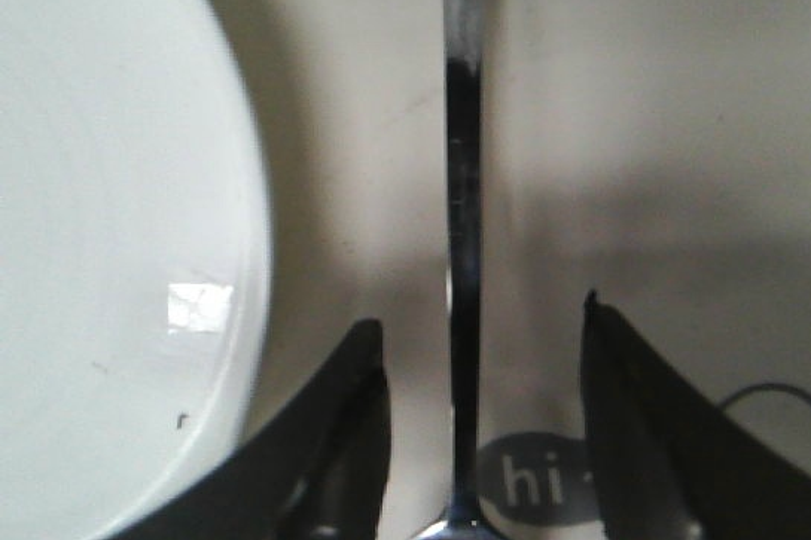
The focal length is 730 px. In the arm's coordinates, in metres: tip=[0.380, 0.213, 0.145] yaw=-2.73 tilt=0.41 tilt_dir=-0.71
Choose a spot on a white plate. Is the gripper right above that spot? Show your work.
White plate: at (134, 213)
Spot straight below the gripper: (513, 334)
Error right in the picture ≈ -0.075 m
Error up in the picture ≈ 0.025 m
Picture right, in the arm's axes = (cos(yaw), sin(yaw)) = (cos(-2.73), sin(-2.73)) = (-0.916, -0.400)
Picture up, in the arm's axes = (-sin(yaw), cos(yaw)) = (0.400, -0.916)
Move = error right * picture right + error up * picture up = -0.075 * (-0.916, -0.400) + 0.025 * (0.400, -0.916) = (0.079, 0.007) m
Goal = tip + move = (0.380, 0.213) + (0.079, 0.007) = (0.459, 0.220) m
Length of the move = sqrt(0.079^2 + 0.007^2) = 0.079 m
Lined up (within 0.02 m)? 0.079 >= 0.02, so no
